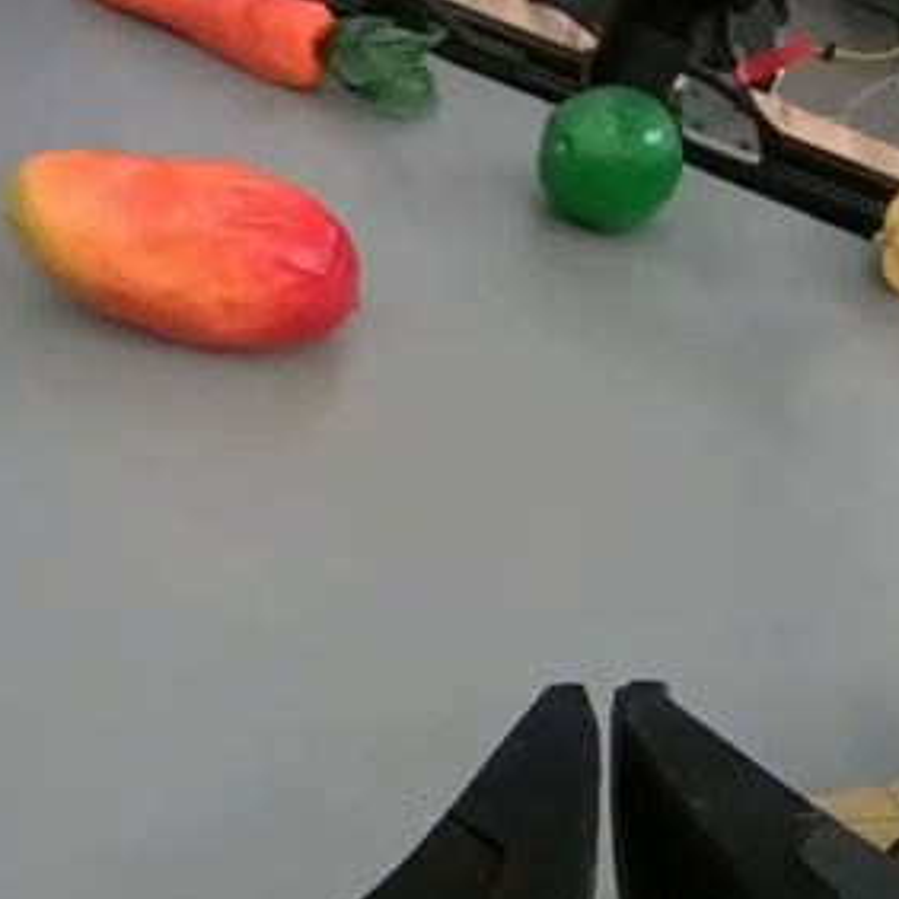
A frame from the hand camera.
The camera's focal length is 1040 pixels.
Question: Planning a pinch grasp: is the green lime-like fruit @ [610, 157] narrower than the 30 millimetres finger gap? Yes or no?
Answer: no

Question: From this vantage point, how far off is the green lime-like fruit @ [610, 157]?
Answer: ~481 millimetres

